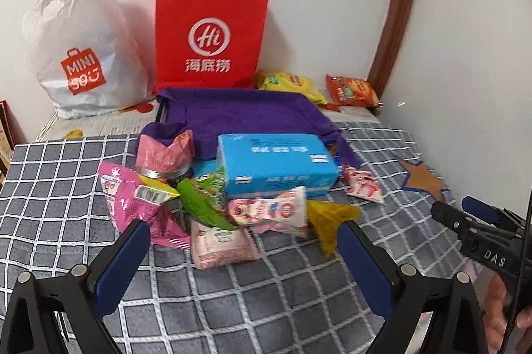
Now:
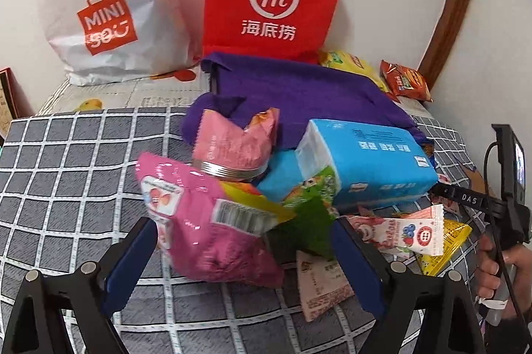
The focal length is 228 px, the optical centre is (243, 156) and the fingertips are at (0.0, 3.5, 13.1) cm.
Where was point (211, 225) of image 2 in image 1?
[133, 199]
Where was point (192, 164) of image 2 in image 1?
[134, 169]
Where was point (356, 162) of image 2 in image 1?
[245, 162]
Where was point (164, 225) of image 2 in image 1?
[111, 200]
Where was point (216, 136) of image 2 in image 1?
[148, 151]
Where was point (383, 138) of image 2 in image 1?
[280, 143]
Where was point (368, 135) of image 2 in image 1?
[265, 142]
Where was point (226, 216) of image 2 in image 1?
[142, 194]
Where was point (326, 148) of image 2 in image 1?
[223, 154]
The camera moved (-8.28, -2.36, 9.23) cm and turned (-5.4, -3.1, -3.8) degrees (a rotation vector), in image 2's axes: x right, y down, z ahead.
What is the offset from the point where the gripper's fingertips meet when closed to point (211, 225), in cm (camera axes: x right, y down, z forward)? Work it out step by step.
Match in image 1: (133, 199)
Lens distortion: too large to triangulate
Estimated depth ≈ 12.5 cm
Right of the camera = (x − centre x) × depth / focal length = (211 − 243) × 12.5 / 228 = -1.8 cm
Down from the camera = (y − centre y) × depth / focal length = (225 − 156) × 12.5 / 228 = 3.8 cm
Offset = (right, down, depth) − fingertips = (-1.8, 3.8, 12.5) − (0.0, 3.5, 13.1) = (-1.8, 0.3, -0.6) cm
If I closed now, would that point be between the fingertips? yes
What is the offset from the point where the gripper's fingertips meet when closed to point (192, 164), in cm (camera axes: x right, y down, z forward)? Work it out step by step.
Match in image 1: (134, 169)
Lens distortion: too large to triangulate
Estimated depth ≈ 19.5 cm
Right of the camera ≈ -4.5 cm
Down from the camera ≈ 0.6 cm
Offset = (right, down, depth) − fingertips = (-4.5, 0.6, 19.5) − (0.0, 3.5, 13.1) = (-4.5, -2.9, 6.4) cm
If I closed now, would that point be between the fingertips? no
